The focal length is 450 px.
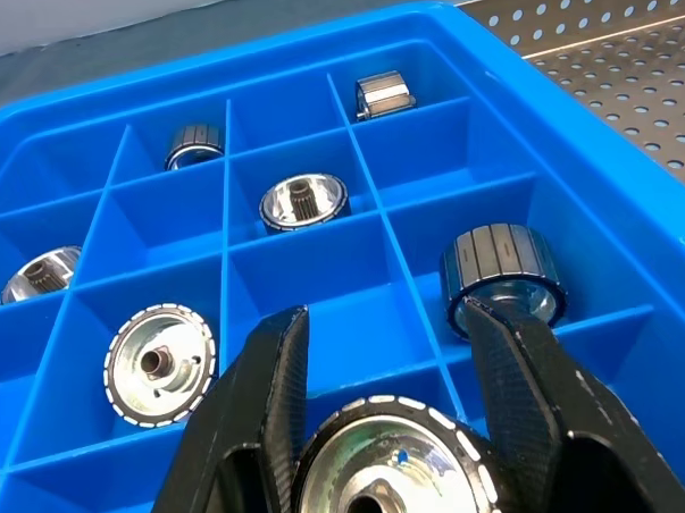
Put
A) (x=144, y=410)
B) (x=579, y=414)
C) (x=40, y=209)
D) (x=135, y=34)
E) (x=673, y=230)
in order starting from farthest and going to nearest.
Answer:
(x=135, y=34), (x=40, y=209), (x=144, y=410), (x=673, y=230), (x=579, y=414)

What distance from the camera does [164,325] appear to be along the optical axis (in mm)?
147

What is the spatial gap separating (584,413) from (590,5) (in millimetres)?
326

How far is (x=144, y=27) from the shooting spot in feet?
1.45

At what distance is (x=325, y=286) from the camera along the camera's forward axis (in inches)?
6.46

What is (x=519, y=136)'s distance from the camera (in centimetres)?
15.1

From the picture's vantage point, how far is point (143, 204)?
0.603 ft

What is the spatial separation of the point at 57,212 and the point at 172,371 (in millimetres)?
95

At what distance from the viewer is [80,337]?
142mm

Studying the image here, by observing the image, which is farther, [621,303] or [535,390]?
[621,303]

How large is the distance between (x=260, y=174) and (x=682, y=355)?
151 mm

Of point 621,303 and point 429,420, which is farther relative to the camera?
point 621,303

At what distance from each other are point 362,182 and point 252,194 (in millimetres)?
48

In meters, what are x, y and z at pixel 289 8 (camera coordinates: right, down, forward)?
(-0.049, -0.229, 0.405)

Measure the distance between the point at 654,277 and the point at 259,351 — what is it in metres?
0.09

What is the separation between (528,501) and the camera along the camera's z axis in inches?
2.73

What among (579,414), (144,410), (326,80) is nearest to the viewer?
(579,414)

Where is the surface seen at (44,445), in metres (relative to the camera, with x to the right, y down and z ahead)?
(-0.077, 0.049, 0.114)

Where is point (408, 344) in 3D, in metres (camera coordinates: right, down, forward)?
(0.022, 0.030, 0.149)

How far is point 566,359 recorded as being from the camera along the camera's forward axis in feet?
0.24

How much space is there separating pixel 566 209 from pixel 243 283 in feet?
0.35

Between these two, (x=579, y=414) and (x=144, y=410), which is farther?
(x=144, y=410)

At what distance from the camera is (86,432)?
0.13m
